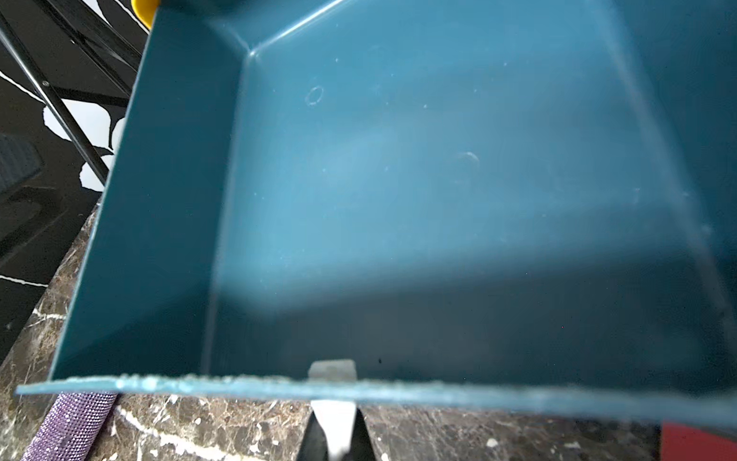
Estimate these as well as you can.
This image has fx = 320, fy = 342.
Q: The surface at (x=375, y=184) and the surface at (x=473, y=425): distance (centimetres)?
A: Roughly 10.9 cm.
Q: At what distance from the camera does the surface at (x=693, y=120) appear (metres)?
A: About 0.087 m.
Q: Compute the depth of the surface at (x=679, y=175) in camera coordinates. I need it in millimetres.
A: I'd say 90 mm.
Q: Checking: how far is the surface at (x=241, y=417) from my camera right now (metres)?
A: Roughly 0.196 m.
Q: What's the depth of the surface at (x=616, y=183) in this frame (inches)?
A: It's 3.8 in away.
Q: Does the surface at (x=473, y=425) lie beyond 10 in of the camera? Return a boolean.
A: False
